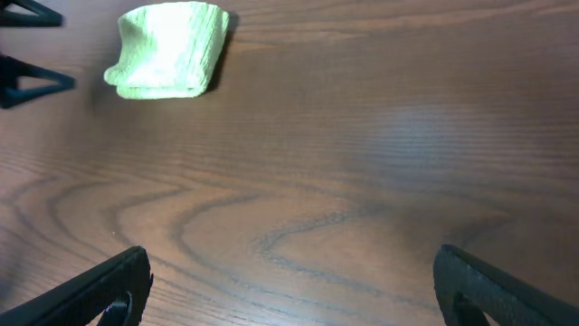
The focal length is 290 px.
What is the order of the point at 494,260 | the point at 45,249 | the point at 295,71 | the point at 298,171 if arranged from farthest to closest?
the point at 45,249
the point at 295,71
the point at 298,171
the point at 494,260

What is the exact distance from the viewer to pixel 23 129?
0.466 metres

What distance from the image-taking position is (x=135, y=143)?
1.179ft

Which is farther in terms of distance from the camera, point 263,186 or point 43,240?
point 43,240

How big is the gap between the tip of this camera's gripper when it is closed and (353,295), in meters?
0.140

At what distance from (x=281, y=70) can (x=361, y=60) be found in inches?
3.38

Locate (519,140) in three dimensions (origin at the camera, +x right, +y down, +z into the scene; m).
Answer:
(0.171, -0.015, 0.213)

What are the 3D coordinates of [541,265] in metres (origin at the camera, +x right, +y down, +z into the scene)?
(0.159, 0.065, 0.182)

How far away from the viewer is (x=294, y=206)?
254mm

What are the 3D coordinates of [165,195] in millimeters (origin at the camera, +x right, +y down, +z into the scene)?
(-129, 35, 310)

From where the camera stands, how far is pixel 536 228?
0.190 m

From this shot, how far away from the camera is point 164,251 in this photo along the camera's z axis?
283mm

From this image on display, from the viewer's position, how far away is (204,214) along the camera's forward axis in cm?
28.3

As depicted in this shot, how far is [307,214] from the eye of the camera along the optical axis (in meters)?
0.248

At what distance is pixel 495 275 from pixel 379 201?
6.36 inches

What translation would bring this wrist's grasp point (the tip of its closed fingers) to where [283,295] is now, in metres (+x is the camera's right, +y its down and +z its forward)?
(-0.002, 0.070, 0.133)

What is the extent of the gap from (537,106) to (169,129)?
352 millimetres

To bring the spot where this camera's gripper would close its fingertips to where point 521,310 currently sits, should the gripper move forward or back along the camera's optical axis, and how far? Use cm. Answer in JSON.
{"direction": "back", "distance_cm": 3.3}

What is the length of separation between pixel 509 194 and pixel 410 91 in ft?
0.369

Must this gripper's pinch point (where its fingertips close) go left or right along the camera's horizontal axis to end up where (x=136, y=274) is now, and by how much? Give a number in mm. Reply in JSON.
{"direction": "left", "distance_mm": 45}

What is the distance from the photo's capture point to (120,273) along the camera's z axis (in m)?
0.080

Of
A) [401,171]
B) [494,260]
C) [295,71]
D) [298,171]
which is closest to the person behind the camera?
[494,260]

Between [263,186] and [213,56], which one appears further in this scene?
[213,56]

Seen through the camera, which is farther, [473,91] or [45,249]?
[45,249]

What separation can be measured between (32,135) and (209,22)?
342 millimetres

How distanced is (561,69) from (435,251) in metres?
0.171

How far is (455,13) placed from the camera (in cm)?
27.4
